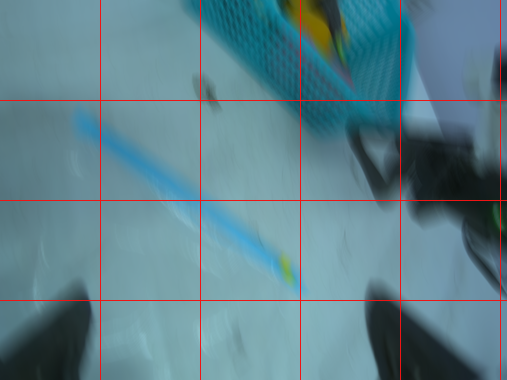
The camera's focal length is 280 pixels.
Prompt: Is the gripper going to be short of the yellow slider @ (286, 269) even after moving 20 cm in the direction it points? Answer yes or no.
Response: No

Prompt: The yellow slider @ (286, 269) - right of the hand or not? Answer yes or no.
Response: Yes

